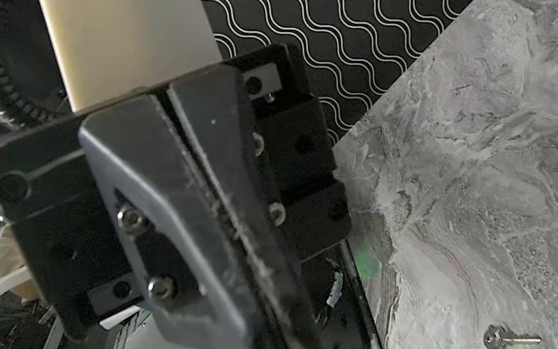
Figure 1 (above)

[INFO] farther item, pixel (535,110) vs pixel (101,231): Pixel (535,110)
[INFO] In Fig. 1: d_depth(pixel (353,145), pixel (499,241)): 275 millimetres
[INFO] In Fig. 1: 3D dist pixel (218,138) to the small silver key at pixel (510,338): 330 millimetres
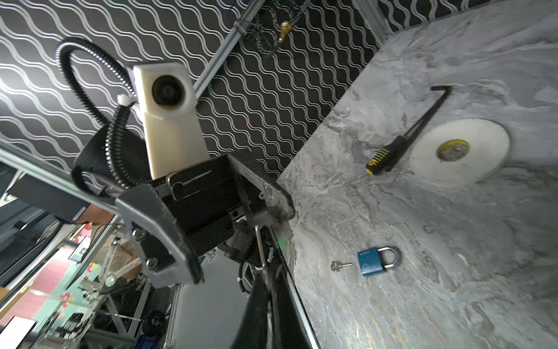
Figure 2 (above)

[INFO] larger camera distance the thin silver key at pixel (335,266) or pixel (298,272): Pixel (298,272)
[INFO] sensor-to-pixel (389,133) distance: 444 millimetres
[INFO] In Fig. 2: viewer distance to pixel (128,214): 120 millimetres
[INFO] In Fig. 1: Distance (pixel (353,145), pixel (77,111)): 568 millimetres
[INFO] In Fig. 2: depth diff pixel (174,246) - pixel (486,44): -274 millimetres
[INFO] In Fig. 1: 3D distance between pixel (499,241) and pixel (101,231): 357 millimetres
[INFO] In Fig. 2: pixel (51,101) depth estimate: 532 millimetres
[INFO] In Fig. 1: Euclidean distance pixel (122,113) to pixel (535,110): 435 millimetres
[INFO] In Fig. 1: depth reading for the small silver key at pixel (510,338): 345 millimetres
